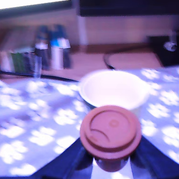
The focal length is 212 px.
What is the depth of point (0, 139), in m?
0.293
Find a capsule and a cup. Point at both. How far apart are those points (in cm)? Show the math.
Capsule: pixel (110, 134), depth ~ 10.0 cm
Cup: pixel (113, 88), depth ~ 30.4 cm
Difference in the image plane ~ 2.4 cm
Depth difference = 30.4 - 10.0 = 20.4 cm
Total distance = sqrt(difference in the image plane**2 + depth difference**2) = sqrt(2.4**2 + 20.4**2) = 20.5 cm
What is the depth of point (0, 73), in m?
0.416
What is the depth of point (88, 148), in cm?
9.6
